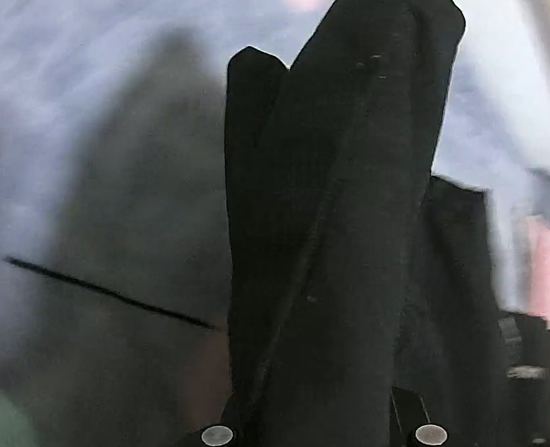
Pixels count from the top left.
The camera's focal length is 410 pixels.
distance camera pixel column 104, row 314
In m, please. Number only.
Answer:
0.152
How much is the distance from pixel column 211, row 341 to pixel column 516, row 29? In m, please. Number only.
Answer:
0.800
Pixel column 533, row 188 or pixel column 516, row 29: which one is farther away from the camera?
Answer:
pixel column 533, row 188
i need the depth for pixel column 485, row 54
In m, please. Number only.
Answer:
0.708
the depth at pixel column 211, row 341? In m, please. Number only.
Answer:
0.178
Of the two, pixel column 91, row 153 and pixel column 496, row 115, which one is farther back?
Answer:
pixel column 496, row 115
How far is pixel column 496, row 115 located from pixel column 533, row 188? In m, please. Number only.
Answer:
0.287
